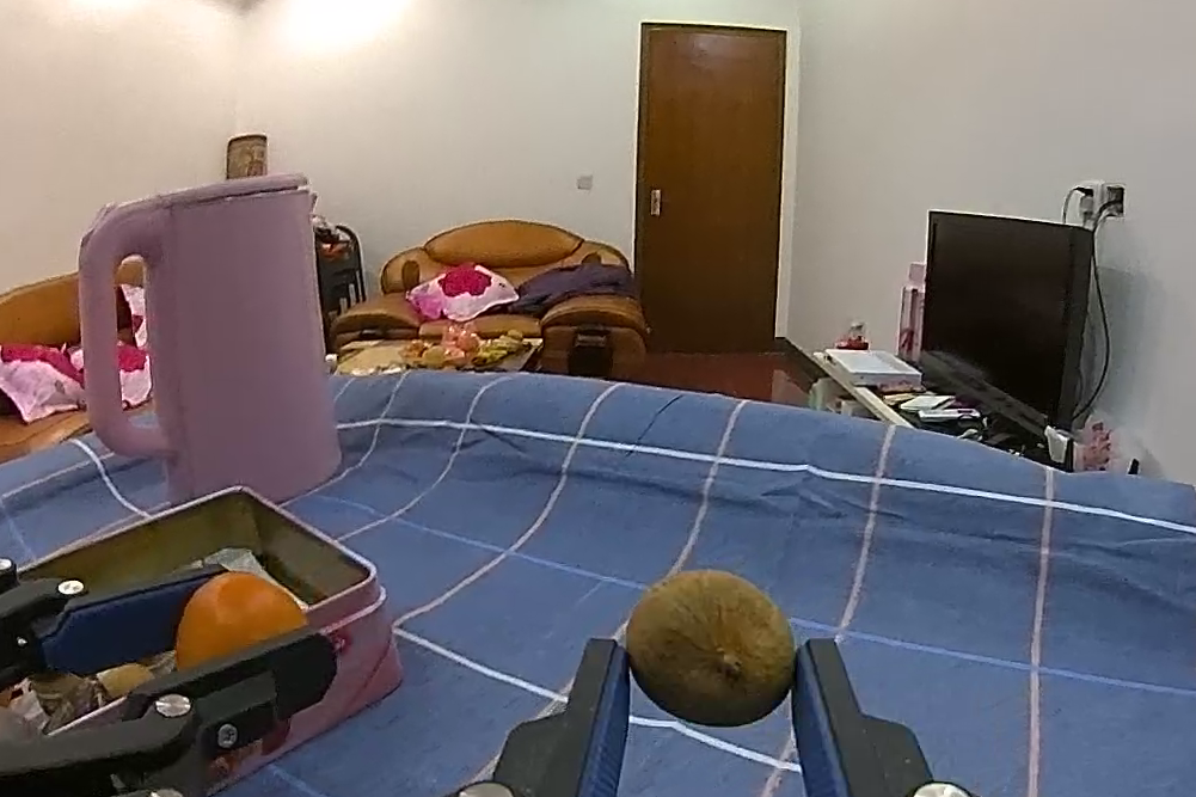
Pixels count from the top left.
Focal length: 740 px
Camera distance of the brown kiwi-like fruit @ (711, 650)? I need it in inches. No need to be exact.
4 in.
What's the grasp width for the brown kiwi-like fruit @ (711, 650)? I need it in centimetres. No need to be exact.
3 cm.
